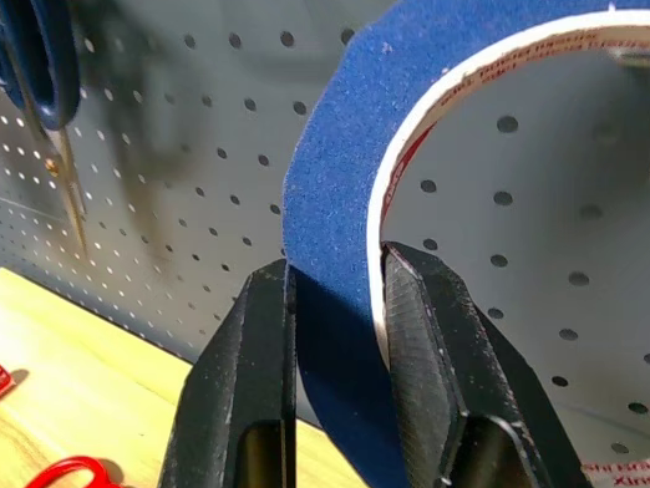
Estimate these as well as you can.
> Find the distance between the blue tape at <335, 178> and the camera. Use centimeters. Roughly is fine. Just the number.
10
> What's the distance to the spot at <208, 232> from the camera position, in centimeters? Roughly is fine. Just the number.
27
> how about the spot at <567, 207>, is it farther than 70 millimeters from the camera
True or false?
true
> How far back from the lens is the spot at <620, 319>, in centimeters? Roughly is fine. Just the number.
17
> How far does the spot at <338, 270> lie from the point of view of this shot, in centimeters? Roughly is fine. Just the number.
9
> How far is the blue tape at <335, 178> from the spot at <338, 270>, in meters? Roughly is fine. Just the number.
0.02
